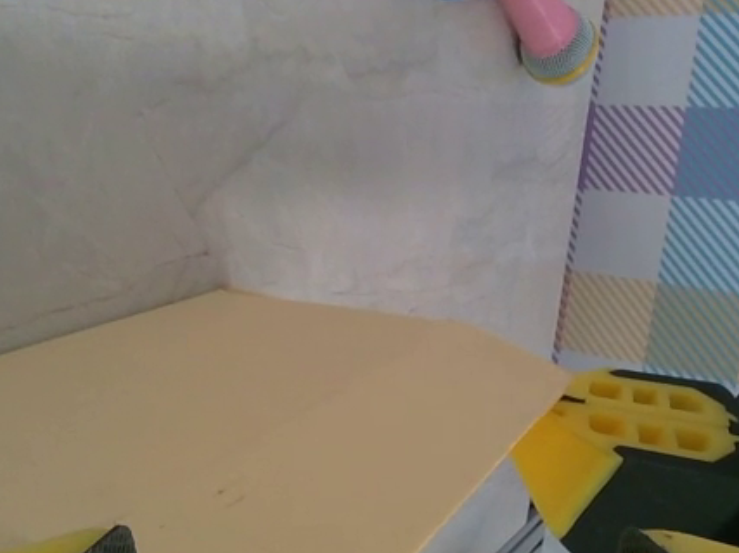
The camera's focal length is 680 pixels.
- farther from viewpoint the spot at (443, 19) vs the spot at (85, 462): the spot at (443, 19)
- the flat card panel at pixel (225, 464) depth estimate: 15 cm
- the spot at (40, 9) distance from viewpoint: 19 cm
